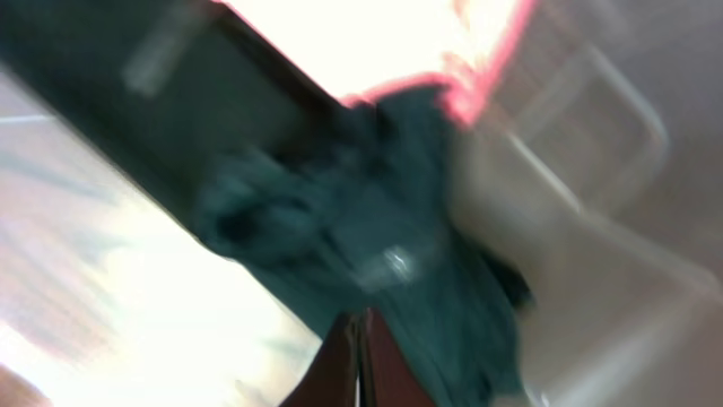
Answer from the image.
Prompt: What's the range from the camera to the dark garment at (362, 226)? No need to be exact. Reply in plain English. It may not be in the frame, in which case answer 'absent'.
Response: Roughly 19 centimetres from the viewpoint.

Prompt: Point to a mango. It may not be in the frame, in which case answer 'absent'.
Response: absent

